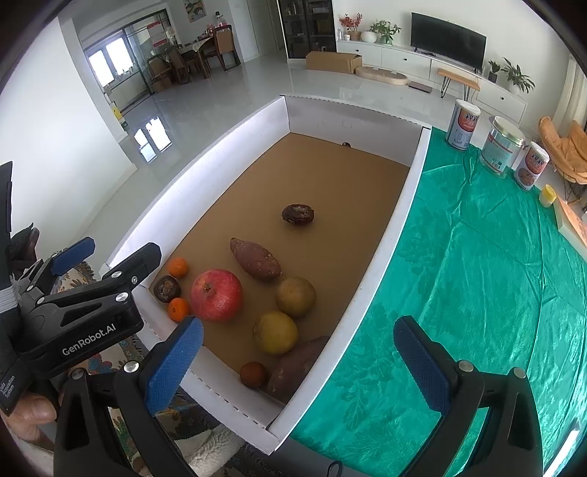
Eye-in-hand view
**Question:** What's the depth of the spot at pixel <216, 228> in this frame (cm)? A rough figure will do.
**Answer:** It's 35 cm away.

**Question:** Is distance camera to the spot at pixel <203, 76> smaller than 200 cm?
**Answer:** No.

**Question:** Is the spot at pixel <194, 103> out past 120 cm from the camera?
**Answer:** Yes.

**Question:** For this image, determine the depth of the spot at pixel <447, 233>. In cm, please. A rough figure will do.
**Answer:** 30 cm.

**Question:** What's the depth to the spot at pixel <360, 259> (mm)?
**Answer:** Looks like 293 mm.

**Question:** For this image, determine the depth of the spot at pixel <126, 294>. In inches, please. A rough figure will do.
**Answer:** It's about 3 in away.

